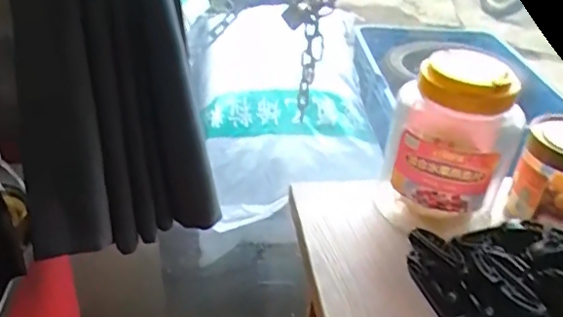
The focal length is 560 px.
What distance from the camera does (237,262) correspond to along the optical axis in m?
1.18

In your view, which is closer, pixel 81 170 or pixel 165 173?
pixel 81 170

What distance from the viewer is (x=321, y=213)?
2.055 ft

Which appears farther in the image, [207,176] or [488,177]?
[207,176]

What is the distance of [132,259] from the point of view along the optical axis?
1079mm

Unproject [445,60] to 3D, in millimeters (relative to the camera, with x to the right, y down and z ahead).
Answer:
(148, -88, 501)

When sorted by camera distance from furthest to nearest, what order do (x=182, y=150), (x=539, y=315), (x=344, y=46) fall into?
(x=344, y=46), (x=182, y=150), (x=539, y=315)

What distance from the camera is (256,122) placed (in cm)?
119.1

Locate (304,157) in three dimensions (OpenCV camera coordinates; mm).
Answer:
(48, -3, 1157)

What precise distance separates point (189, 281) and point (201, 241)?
125 mm

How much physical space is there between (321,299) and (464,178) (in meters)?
0.17

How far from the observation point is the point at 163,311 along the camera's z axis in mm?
1214

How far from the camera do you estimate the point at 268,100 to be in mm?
1189

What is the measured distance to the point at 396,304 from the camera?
1.569ft

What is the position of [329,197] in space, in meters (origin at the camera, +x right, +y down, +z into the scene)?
(0.055, 0.045, 0.629)

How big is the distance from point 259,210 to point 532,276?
0.68 metres

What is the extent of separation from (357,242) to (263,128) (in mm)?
681

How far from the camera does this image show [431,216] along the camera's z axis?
54.0 cm

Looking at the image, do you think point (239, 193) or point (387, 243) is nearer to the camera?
point (387, 243)

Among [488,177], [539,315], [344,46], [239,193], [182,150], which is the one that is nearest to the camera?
[539,315]

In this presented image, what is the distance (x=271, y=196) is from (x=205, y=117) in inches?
8.64

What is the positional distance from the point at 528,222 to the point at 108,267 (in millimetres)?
808

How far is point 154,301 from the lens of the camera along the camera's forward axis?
1190 mm
